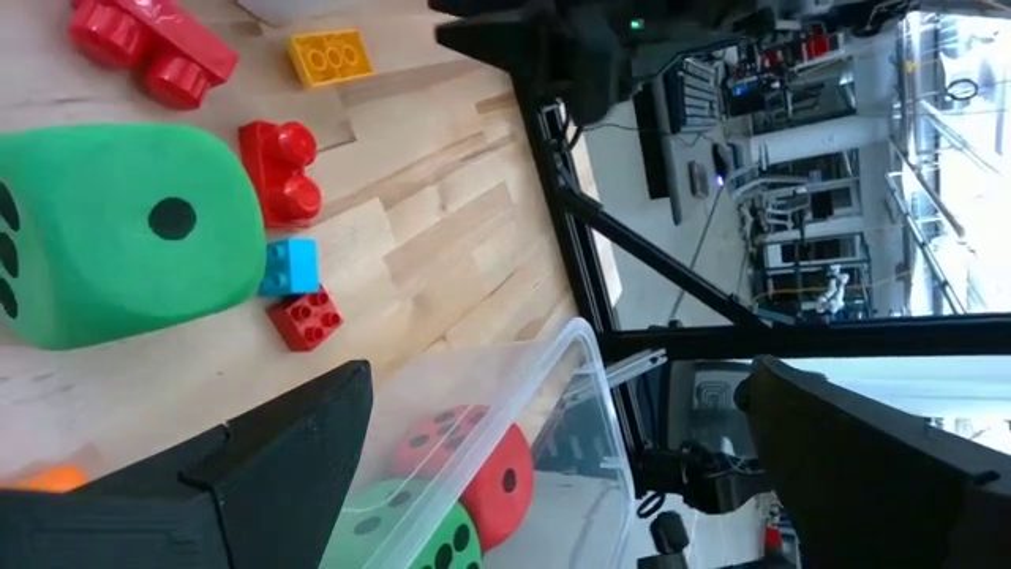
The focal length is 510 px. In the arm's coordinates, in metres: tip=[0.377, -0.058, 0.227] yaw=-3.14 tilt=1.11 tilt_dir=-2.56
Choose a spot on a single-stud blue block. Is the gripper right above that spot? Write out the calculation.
Single-stud blue block: at (293, 269)
Spot straight below the gripper: (84, 375)
Error right in the picture ≈ 0.081 m
Error up in the picture ≈ 0.060 m
Picture right, in the arm's axes = (cos(yaw), sin(yaw)) = (cos(-3.14), sin(-3.14)) = (-1.000, -0.002)
Picture up, in the arm's axes = (-sin(yaw), cos(yaw)) = (0.002, -1.000)
Move = error right × picture right + error up × picture up = 0.081 × (-1.000, -0.002) + 0.060 × (0.002, -1.000) = (-0.081, -0.060) m
Target = tip + move = (0.377, -0.058) + (-0.081, -0.060) = (0.296, -0.118) m
Distance to move = √((-0.081)² + (-0.060)²) = 0.101 m
Lined up (within 0.02 m)? 0.101 ≥ 0.02, so no
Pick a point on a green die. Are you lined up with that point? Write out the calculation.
Green die: at (135, 239)
Spot straight below the gripper: (84, 375)
Error right in the picture ≈ -0.018 m (as if seen from straight overhead; perspective puts the point's pixel right of the landing spot)
Error up in the picture ≈ 0.049 m
Picture right, in the arm's axes = (cos(yaw), sin(yaw)) = (cos(-3.14), sin(-3.14)) = (-1.000, -0.002)
Picture up, in the arm's axes = (-sin(yaw), cos(yaw)) = (0.002, -1.000)
Move = error right × picture right + error up × picture up = -0.018 × (-1.000, -0.002) + 0.049 × (0.002, -1.000) = (0.018, -0.049) m
Target = tip + move = (0.377, -0.058) + (0.018, -0.049) = (0.395, -0.107) m
Distance to move = √(0.018² + (-0.049)²) = 0.052 m
Lined up (within 0.02 m)? 0.052 ≥ 0.02, so no
